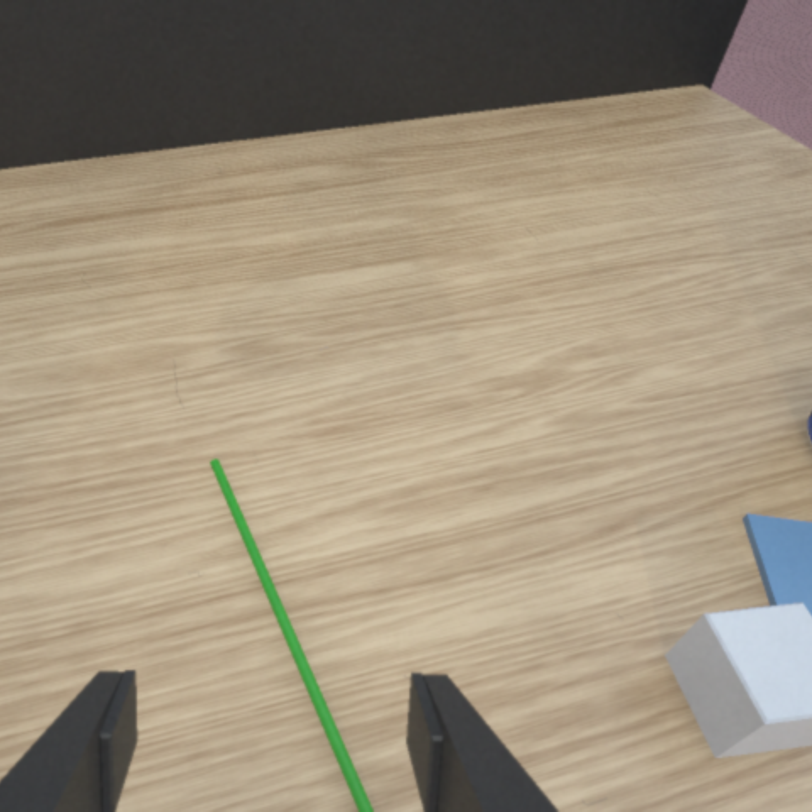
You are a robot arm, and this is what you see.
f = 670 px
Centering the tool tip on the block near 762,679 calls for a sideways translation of 15.1cm to the right.
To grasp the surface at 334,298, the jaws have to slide right.
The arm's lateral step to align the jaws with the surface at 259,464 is 1.0cm to the left.
